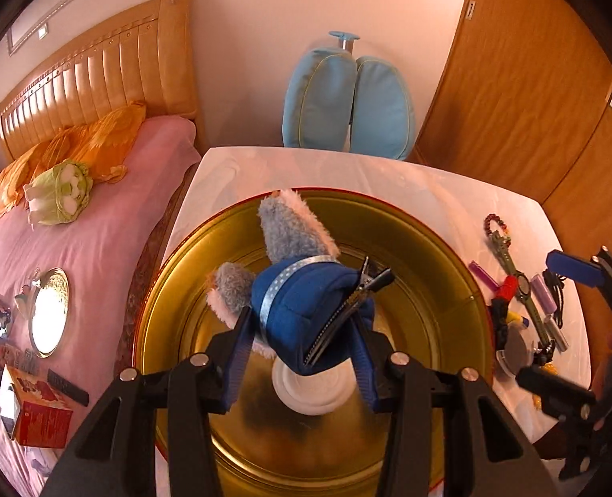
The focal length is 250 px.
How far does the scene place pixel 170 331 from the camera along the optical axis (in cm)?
17.2

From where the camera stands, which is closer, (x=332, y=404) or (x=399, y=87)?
(x=332, y=404)

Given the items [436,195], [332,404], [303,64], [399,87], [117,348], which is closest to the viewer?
[332,404]

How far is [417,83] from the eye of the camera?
0.842 metres

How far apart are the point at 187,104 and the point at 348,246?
96.7 centimetres

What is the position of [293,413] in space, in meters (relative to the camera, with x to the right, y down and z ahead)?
(-0.010, 0.143, 0.177)

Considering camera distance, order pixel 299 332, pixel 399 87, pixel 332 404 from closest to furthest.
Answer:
pixel 299 332 < pixel 332 404 < pixel 399 87

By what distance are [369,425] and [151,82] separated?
1.203m

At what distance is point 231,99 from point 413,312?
1.116m

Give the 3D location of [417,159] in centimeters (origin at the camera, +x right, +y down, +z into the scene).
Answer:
(57.0, -45.6, 110.8)

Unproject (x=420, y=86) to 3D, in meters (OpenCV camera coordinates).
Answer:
(0.530, -0.744, 0.854)

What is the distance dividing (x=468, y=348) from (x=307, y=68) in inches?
28.06

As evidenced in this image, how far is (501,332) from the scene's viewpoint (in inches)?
7.70

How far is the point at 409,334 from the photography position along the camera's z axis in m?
0.221

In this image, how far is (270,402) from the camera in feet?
0.594

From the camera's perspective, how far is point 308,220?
0.128 metres

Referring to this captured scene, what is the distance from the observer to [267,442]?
160 millimetres

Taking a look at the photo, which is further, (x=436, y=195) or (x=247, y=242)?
(x=436, y=195)

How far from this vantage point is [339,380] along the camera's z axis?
147 mm

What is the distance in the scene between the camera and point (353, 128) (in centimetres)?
71.7

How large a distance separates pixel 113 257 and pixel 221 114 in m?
0.833

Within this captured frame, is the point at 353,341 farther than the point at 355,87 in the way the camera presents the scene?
No

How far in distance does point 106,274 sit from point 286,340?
0.625 metres
